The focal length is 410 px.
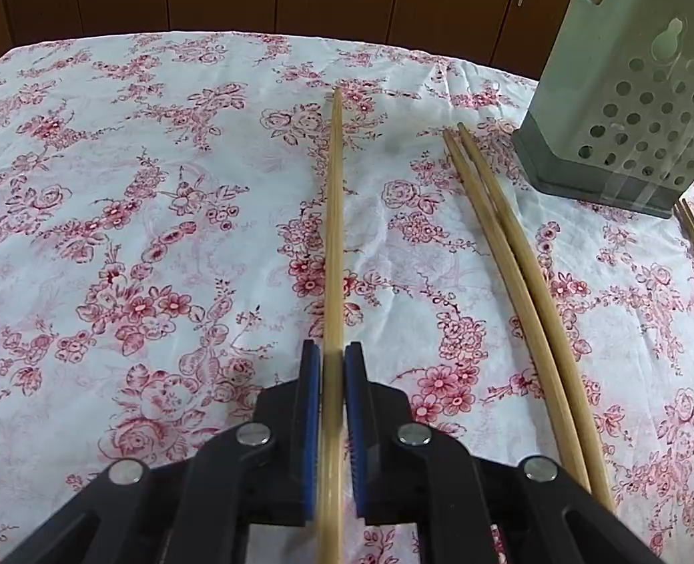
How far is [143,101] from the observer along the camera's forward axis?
20.0cm

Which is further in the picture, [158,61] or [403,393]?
[158,61]

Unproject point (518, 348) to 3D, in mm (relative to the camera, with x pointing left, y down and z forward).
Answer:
(-63, 25, 142)

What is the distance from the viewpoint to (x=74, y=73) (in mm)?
216

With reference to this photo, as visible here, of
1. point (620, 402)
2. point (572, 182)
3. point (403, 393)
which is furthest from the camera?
point (572, 182)

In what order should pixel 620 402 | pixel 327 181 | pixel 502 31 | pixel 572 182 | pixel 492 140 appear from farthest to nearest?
pixel 502 31 > pixel 492 140 > pixel 572 182 > pixel 327 181 > pixel 620 402

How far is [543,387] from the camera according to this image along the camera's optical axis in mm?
132

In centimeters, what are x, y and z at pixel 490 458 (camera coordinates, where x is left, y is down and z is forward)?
(-4.6, 5.6, 11.7)

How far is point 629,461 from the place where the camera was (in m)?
0.118

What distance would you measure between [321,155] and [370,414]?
0.137 metres

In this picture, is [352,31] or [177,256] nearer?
[177,256]

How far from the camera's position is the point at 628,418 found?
12.9cm

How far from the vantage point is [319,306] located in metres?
0.140

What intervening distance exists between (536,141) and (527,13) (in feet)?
4.073

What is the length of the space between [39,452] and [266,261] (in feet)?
0.347

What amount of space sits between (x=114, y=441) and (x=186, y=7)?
4.563ft

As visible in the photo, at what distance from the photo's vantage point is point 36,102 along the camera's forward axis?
19.2 cm

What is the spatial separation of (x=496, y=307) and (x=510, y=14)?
4.356 feet

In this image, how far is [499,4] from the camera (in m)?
1.018

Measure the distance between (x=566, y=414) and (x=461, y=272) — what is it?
0.069 m

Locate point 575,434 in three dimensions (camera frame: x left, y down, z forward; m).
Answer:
(-0.079, 0.054, 0.119)

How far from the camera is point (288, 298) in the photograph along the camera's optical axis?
14.1 cm

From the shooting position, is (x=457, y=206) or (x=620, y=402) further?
(x=457, y=206)
